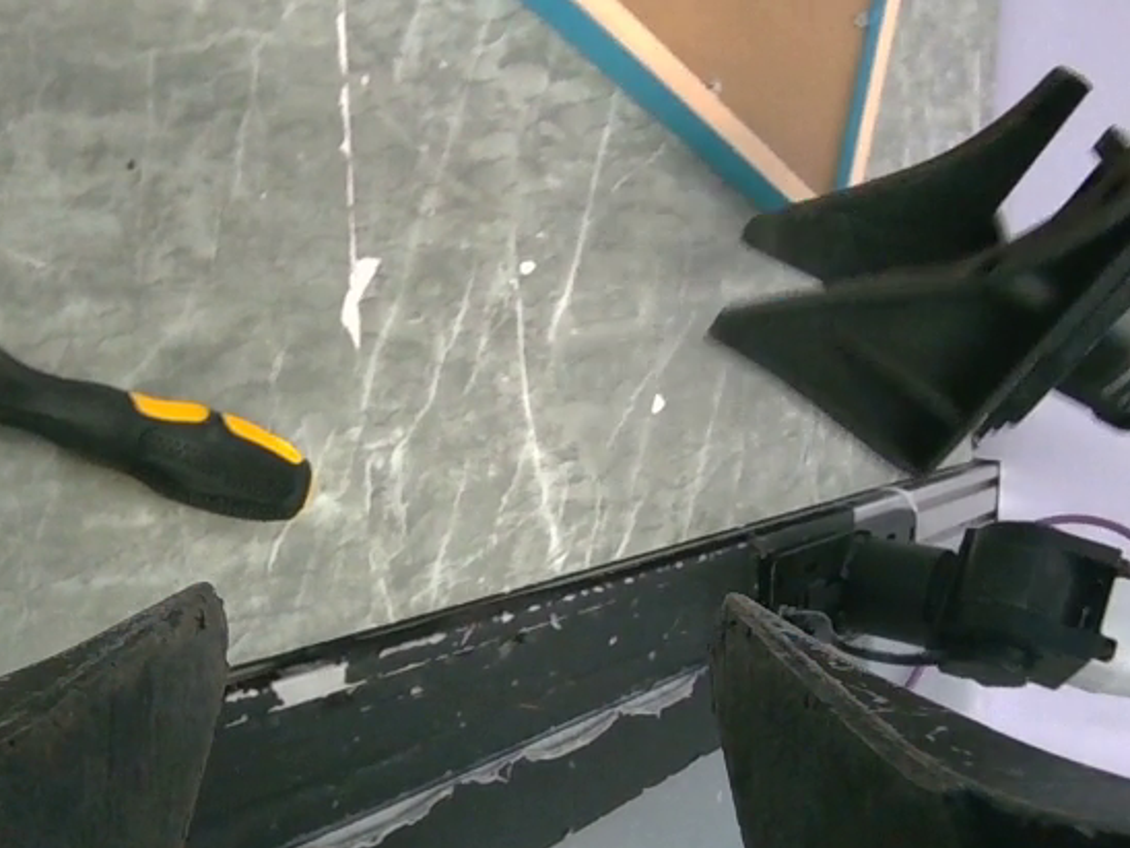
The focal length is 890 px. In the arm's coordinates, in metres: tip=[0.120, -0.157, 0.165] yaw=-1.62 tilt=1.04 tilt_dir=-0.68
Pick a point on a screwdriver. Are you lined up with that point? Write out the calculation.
Screwdriver: pixel (188, 448)
Going straight down, the gripper lands at: (103, 513)
Gap right in the image ≈ 0.013 m
Gap up in the image ≈ 0.020 m
Image right, in the arm's axes = (cos(yaw), sin(yaw)) = (cos(-1.62), sin(-1.62)) = (-0.049, -0.999)
Image up, in the arm's axes = (-sin(yaw), cos(yaw)) = (0.999, -0.049)
Move = gap right · image right + gap up · image up = 0.013 · (-0.049, -0.999) + 0.020 · (0.999, -0.049) = (0.019, -0.014) m
Goal = tip + move = (0.120, -0.157) + (0.019, -0.014) = (0.139, -0.171) m
Length of the move = √(0.019² + (-0.014)²) = 0.024 m
Lined up (within 0.02 m)? 0.024 ≥ 0.02, so no
